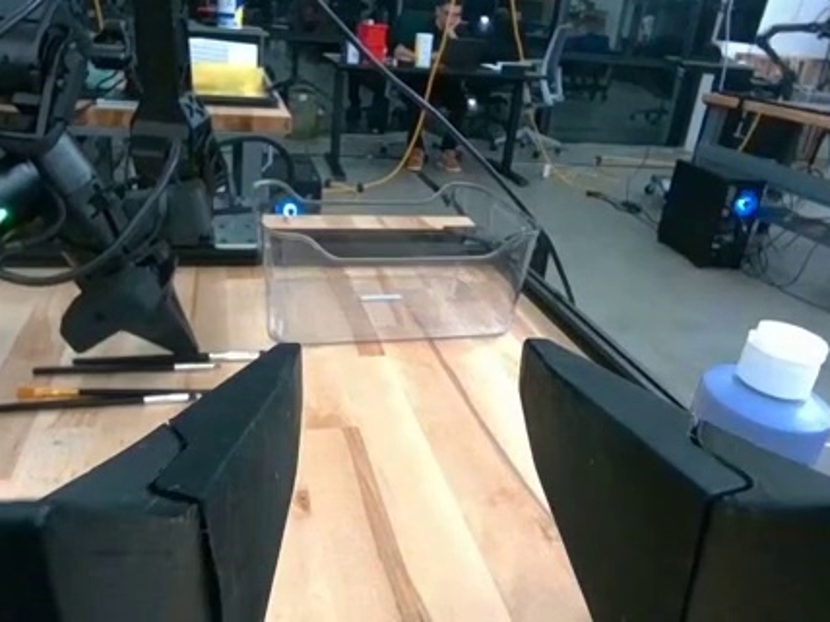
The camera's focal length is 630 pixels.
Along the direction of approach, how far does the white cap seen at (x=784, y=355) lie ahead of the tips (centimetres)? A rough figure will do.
Around 12 centimetres
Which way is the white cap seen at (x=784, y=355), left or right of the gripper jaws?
Right
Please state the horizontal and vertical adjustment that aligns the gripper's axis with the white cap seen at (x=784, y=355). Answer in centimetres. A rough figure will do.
15 centimetres right / 6 centimetres down
